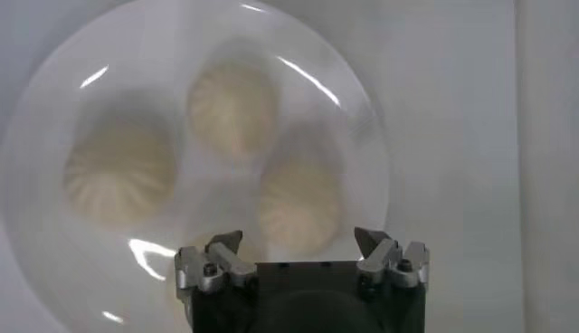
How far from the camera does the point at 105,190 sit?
21.3 cm

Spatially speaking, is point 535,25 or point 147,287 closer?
point 147,287

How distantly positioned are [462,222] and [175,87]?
32.4 centimetres

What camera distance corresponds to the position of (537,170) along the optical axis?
1.148 ft

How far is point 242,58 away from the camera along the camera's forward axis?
0.904ft

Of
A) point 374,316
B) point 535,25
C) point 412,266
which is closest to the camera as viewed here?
point 374,316

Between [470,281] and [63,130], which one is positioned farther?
[470,281]

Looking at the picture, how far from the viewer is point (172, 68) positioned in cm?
26.3

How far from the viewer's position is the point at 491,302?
32.5 centimetres

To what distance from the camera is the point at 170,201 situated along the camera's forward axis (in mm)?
261

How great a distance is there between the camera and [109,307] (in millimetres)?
248

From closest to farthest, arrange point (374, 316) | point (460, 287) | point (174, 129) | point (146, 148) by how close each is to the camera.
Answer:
1. point (374, 316)
2. point (146, 148)
3. point (174, 129)
4. point (460, 287)

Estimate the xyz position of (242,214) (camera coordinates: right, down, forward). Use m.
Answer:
(-0.045, 0.039, 0.274)

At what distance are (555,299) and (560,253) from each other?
53 millimetres

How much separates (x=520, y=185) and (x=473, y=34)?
0.18 metres

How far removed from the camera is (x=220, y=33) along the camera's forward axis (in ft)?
0.88

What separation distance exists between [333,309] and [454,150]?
0.893ft

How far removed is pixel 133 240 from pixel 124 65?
0.15 m

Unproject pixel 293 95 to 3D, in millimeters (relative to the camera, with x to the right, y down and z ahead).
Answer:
(2, -73, 286)

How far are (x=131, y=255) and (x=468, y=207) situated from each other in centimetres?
34.2

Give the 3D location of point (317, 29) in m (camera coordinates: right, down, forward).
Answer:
(0.026, -0.145, 0.303)

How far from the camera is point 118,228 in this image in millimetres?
248

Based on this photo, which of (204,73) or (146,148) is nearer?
(146,148)
